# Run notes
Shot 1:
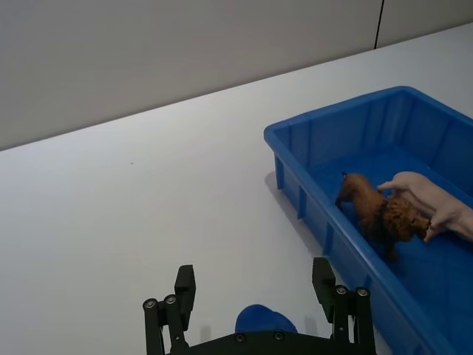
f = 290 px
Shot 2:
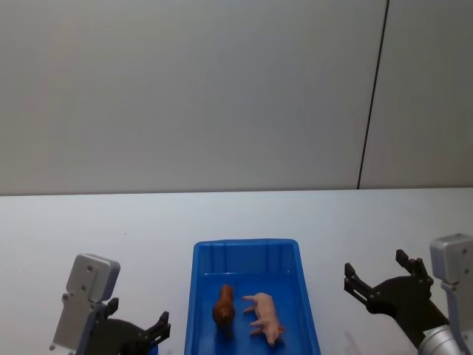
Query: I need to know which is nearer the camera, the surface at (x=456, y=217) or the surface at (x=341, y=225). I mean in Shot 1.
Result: the surface at (x=341, y=225)
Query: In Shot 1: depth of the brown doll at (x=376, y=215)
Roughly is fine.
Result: ~22 centimeters
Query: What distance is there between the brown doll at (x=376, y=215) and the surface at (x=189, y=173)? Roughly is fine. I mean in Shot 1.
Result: ~21 centimeters
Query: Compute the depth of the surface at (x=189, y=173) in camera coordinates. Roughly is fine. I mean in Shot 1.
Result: ~35 centimeters
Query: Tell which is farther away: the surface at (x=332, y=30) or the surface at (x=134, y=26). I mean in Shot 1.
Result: the surface at (x=332, y=30)
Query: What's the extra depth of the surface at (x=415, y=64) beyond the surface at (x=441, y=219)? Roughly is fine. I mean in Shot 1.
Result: ~27 centimeters
